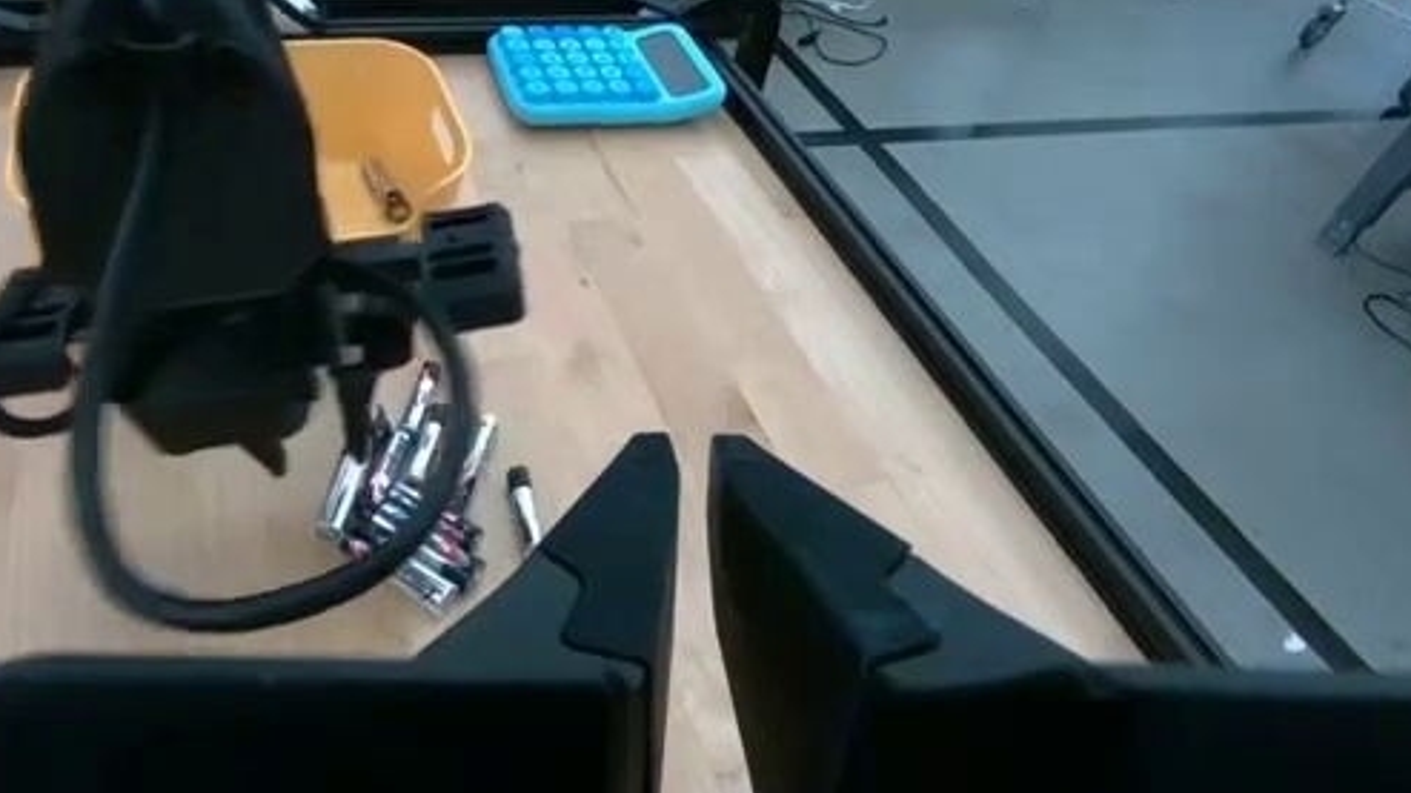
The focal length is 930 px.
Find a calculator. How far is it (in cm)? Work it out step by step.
Position in the image: (585, 73)
Opposite edges: (497, 77), (717, 73)
Span in pixels = sqrt((717 - 497)**2 + (77 - 73)**2) = 220 px
True span ~ 16.0 cm
Depth = focal length * true span / span in pixels = 930 * 16.0 / 220 = 67.6 cm
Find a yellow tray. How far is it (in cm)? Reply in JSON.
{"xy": [376, 90], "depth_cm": 52.6}
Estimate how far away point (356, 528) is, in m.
0.374
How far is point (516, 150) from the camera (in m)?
0.608
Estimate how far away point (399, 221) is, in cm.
52.1
